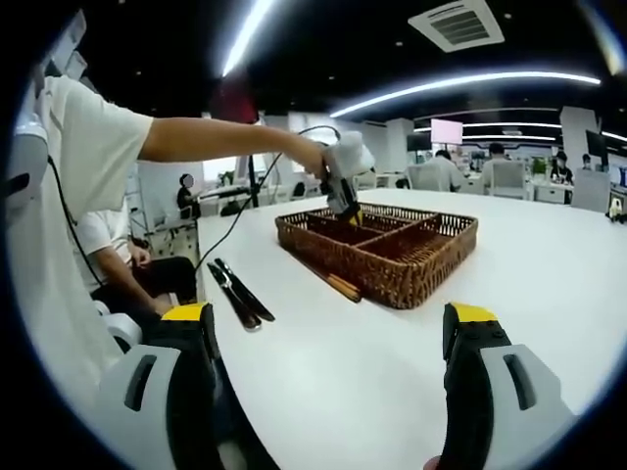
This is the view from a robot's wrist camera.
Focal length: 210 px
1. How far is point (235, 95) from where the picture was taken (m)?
0.869 m
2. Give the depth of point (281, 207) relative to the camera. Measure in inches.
37.5 in
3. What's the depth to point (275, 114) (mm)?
4049 mm
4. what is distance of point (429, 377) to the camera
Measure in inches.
4.1 in
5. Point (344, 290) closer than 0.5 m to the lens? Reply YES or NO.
YES
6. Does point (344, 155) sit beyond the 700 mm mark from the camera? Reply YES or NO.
NO
